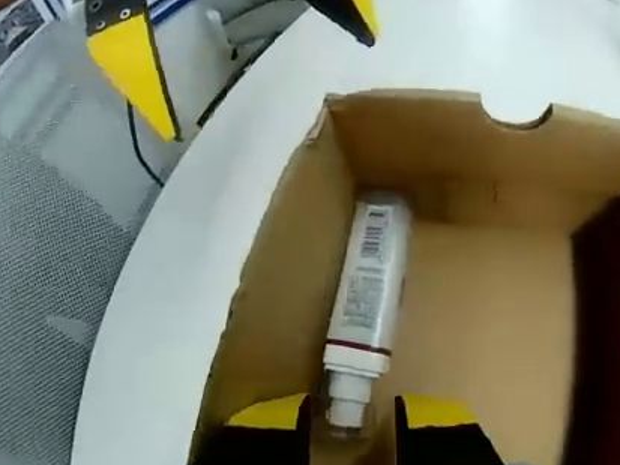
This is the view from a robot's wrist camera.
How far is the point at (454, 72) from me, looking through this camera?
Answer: 24.7 cm.
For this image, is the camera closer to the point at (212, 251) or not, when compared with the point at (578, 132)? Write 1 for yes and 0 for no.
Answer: 0
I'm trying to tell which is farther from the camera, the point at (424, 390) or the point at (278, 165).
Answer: The point at (278, 165).
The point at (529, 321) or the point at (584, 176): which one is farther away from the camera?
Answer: The point at (529, 321).
